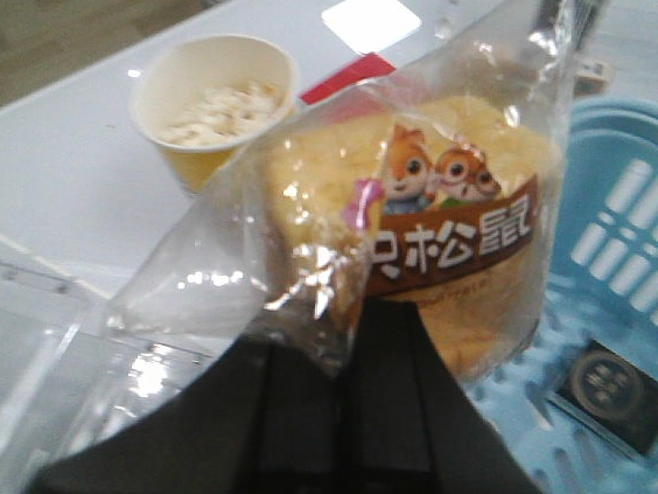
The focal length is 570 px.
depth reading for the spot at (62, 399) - 0.49 m
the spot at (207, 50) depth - 0.43 m
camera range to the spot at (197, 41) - 0.43 m
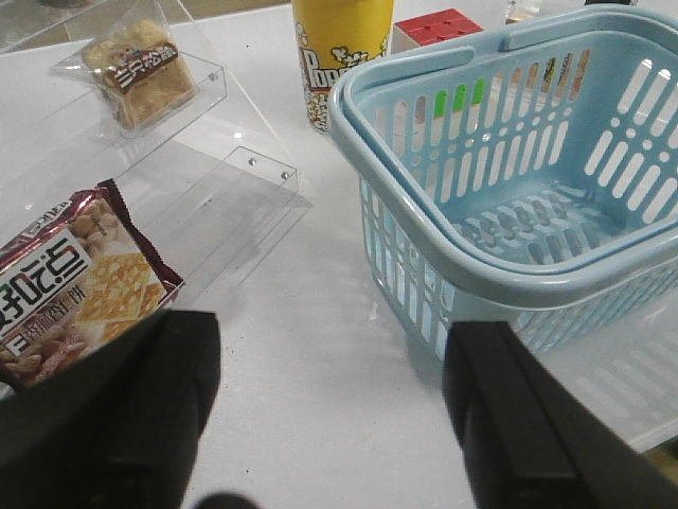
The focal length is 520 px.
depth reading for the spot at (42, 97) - 0.70 m
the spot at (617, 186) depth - 0.52 m
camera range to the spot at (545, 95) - 0.50 m
